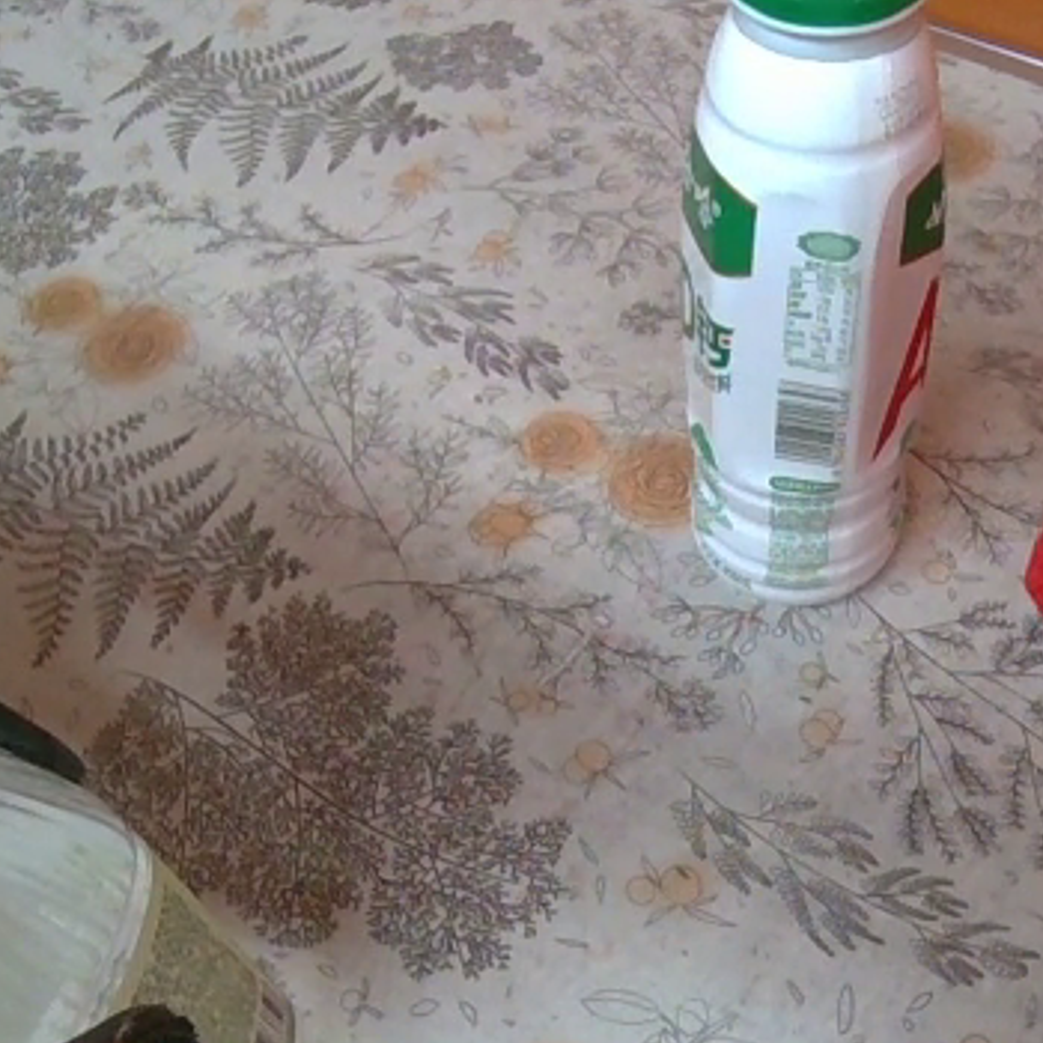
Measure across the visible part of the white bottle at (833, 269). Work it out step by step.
Real span: about 5.9 cm
Endpoints: (686, 269), (940, 269)
Span in the image = 940 - 686 = 254 px
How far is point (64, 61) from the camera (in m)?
0.531
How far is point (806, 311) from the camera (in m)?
0.260
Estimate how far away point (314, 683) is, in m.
0.358
